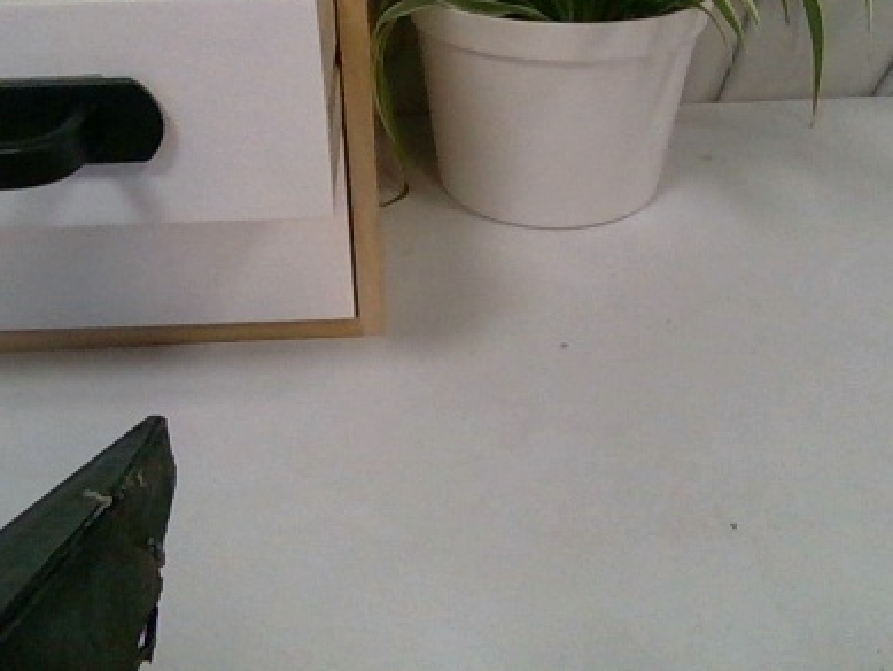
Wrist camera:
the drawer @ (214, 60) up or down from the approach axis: down
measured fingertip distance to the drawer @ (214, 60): 21.9 cm
